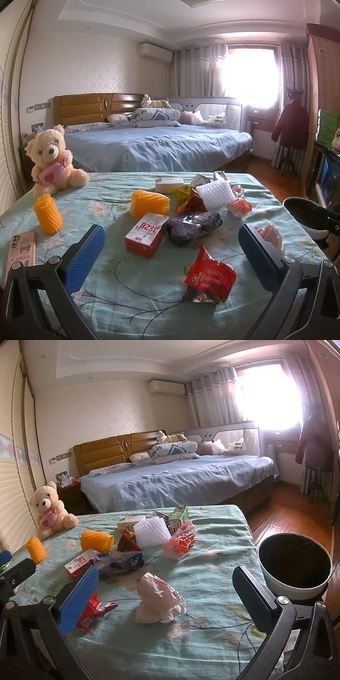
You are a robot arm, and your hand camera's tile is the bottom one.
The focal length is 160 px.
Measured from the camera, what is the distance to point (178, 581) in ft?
0.848

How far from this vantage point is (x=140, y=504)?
687mm

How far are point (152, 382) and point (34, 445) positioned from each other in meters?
2.390

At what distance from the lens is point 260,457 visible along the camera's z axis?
1518 millimetres

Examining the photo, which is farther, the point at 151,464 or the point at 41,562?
the point at 151,464

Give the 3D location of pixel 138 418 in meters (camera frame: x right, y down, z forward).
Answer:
(-0.566, -1.696, 2.598)

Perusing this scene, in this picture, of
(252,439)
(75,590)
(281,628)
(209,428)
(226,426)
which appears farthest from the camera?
(209,428)

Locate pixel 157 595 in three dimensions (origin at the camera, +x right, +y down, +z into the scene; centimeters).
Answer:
(-1.4, 10.6, 18.0)

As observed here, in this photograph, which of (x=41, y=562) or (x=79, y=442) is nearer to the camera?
(x=41, y=562)

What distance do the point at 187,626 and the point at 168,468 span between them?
112.0 centimetres

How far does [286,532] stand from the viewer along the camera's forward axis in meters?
1.082

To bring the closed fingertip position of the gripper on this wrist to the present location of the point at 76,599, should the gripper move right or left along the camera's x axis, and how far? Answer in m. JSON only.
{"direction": "left", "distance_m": 0.048}

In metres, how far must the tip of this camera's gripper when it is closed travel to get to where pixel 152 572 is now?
0.179

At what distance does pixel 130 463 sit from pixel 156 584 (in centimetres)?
228.2

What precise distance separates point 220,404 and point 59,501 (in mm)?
3042

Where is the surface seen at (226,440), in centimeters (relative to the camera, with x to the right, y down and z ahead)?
(84.1, -103.2, 213.8)

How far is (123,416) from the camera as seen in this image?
7.956ft

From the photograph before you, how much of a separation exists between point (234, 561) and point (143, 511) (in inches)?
14.91

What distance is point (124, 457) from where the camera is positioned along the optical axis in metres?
2.545

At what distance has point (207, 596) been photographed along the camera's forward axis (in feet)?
0.711

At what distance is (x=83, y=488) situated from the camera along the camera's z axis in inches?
69.79

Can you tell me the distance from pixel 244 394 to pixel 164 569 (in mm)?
3078

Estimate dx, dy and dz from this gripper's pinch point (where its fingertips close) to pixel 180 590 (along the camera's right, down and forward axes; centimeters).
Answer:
(2.3, 8.6, 11.1)

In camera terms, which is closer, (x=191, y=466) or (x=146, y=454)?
(x=191, y=466)

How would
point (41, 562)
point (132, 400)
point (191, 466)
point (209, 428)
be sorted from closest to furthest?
point (41, 562) → point (191, 466) → point (209, 428) → point (132, 400)

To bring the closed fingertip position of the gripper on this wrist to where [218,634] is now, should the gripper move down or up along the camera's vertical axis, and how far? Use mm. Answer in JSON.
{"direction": "down", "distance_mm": 112}

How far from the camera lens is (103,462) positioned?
2348mm
